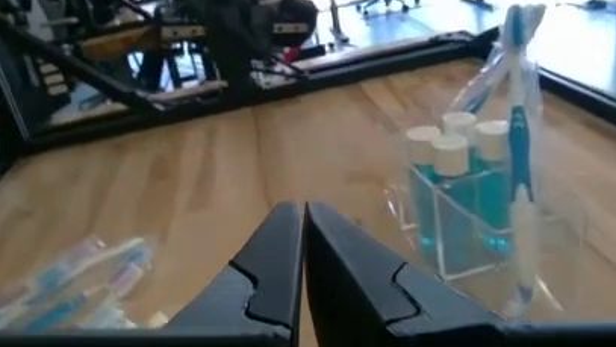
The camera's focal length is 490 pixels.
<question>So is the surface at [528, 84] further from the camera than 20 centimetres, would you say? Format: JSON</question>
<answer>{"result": true}</answer>
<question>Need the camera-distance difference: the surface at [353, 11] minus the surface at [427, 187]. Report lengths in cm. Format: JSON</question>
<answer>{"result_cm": 395.8}</answer>
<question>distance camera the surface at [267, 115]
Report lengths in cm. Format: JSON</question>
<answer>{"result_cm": 69.6}</answer>
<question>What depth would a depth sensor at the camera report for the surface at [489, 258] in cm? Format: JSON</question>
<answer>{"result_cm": 35.8}</answer>
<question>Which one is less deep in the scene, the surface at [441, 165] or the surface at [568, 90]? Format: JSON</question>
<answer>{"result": "surface at [441, 165]"}</answer>
